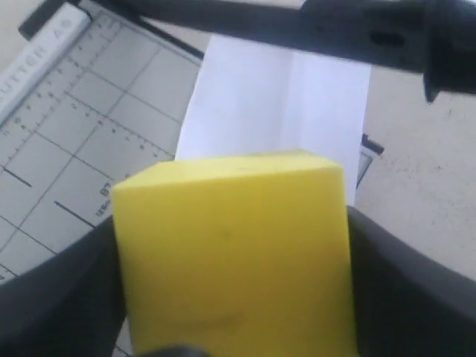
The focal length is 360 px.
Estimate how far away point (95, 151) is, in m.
0.22
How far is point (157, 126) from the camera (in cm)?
22.4
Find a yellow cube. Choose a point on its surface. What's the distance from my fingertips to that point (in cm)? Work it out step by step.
Where the fingertips would meet: pixel (241, 260), depth ~ 12.0 cm
Yellow cube: pixel (231, 246), depth ~ 9.7 cm
Ahead = object depth - fingertip depth = 9.7 - 12.0 = -2.3 cm
Right of the fingertips ~ -0.3 cm
Down from the fingertips ~ -1.0 cm
Distance = sqrt(ahead**2 + right**2 + down**2) = sqrt((-2.3)**2 + (-0.3)**2 + (-1.0)**2) = 2.5 cm
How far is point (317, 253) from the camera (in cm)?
10.0
